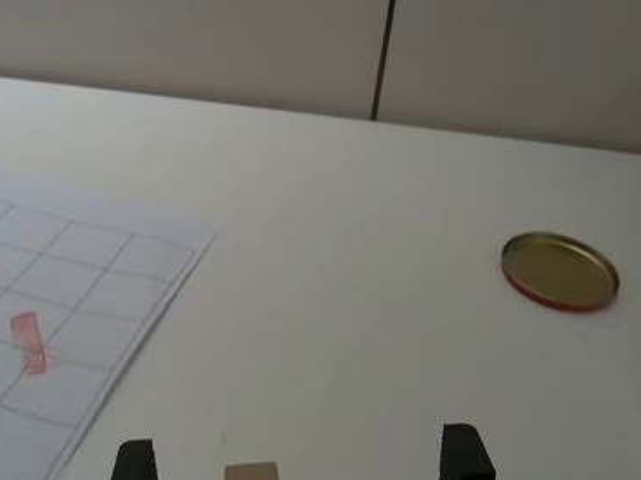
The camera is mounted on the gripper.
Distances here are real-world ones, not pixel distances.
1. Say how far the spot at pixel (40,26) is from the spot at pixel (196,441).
~15 inches
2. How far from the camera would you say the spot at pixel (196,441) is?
Roughly 12 inches.
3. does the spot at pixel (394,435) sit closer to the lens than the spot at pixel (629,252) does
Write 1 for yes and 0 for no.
1
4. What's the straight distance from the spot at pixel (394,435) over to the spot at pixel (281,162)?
About 9 inches.
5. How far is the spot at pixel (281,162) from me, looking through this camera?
Depth: 19 inches.
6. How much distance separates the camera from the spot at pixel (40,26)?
21 inches.
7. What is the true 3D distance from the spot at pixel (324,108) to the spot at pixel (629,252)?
10 inches
